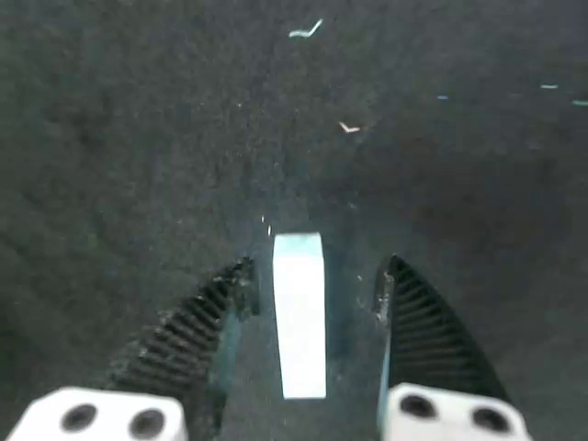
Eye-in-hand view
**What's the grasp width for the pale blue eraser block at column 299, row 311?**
1.7 centimeters

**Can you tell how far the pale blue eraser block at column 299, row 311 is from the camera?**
14.4 centimeters

